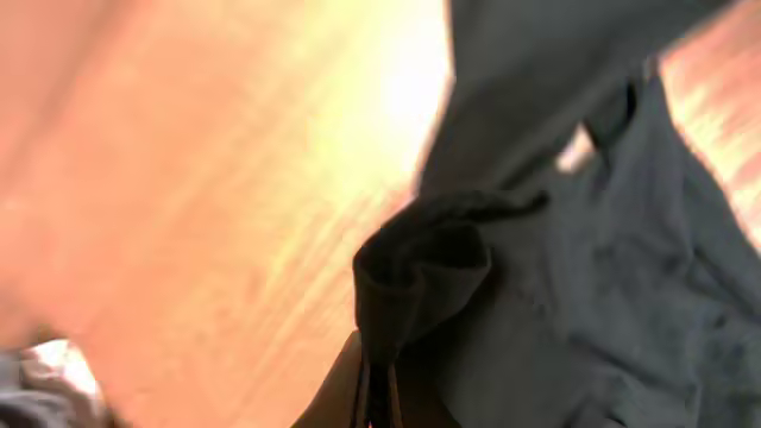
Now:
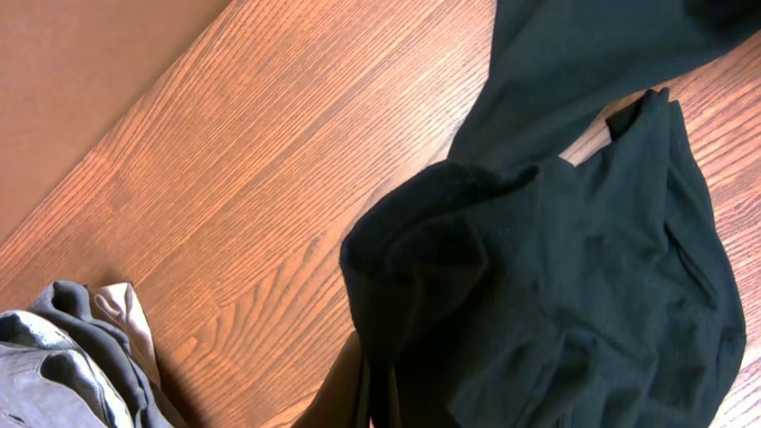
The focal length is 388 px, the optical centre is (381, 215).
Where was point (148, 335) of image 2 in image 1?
[94, 393]
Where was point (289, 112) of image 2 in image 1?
[210, 130]
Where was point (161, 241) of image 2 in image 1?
[92, 289]
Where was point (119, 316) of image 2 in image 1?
[51, 379]
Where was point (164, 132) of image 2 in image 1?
[76, 165]
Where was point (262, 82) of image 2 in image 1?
[175, 98]
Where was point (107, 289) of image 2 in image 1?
[35, 351]
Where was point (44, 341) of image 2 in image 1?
out of view
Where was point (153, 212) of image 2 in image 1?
[79, 256]
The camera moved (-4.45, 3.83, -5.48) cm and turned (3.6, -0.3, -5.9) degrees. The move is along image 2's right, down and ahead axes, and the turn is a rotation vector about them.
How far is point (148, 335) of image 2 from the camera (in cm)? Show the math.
Match in image 1: (94, 393)
Lens distortion: small
With the camera's turn undone = (94, 393) rotated by (-3.6, 0.3, 5.9) degrees = (70, 391)
Parallax in x = 70 - 148 = -78 px
Pixels from centre = 70 - 381 = -311 px
Depth = (focal length · move right - pixels from centre · move ahead) / parallax = (388 · (-4.45) - (-311) · (-5.48)) / (-78) = (-1726.6 - 1704.28) / (-78) = -3430.88 / (-78) = 44.0 cm
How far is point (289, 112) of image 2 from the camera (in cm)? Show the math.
Match in image 1: (210, 130)
Lens distortion: small
With the camera's turn undone = (210, 130) rotated by (-3.6, 0.3, 5.9) degrees = (223, 139)
Parallax in x = 223 - 289 = -66 px
Pixels from centre = 223 - 381 = -158 px
Depth = (focal length · move right - pixels from centre · move ahead) / parallax = (388 · (-4.45) - (-158) · (-5.48)) / (-66) = (-1726.6 - 865.84) / (-66) = -2592.44 / (-66) = 39.3 cm
